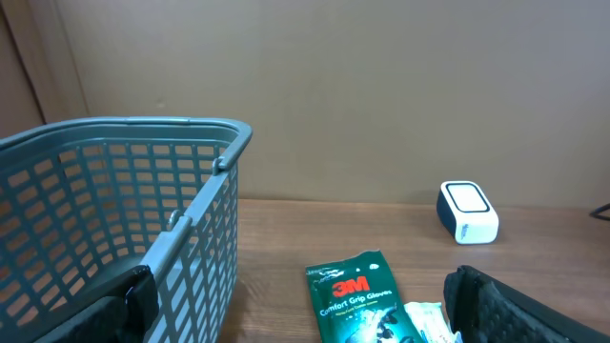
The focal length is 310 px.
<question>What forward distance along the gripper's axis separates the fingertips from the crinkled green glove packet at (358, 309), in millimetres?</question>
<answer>243 millimetres.</answer>
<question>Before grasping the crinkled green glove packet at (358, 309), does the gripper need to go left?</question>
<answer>No.</answer>
